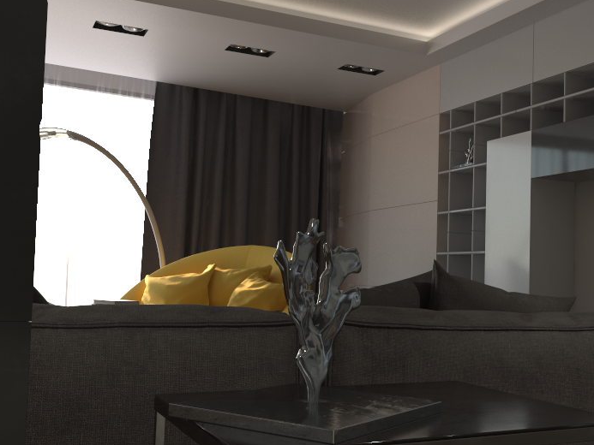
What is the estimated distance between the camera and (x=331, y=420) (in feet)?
3.15

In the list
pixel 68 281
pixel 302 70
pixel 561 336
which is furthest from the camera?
pixel 68 281

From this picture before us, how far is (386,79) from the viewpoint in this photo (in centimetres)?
653

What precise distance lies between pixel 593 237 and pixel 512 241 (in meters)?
0.53

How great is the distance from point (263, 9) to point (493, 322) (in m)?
4.03

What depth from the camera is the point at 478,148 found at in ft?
18.0

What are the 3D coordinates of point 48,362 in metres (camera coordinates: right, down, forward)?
(-0.46, 0.26, 1.45)

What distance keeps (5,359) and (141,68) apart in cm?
579

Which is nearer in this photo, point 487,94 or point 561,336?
point 561,336

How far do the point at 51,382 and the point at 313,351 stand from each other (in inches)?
23.3

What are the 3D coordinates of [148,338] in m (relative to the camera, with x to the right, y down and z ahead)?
(-0.29, 0.23, 1.51)

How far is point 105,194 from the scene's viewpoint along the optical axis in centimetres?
729

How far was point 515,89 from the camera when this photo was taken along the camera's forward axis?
510 cm

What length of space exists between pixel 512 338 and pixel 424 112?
4670mm

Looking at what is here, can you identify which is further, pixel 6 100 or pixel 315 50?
pixel 315 50

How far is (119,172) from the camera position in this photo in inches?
287

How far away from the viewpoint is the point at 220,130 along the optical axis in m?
7.40

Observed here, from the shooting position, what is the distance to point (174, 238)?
714 centimetres

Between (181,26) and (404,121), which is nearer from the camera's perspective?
(181,26)

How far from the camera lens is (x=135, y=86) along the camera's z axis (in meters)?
7.46

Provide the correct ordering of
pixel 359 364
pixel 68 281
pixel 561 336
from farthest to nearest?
pixel 68 281, pixel 561 336, pixel 359 364

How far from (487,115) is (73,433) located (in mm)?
4649

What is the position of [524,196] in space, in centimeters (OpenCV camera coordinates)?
(151, -18, 491)
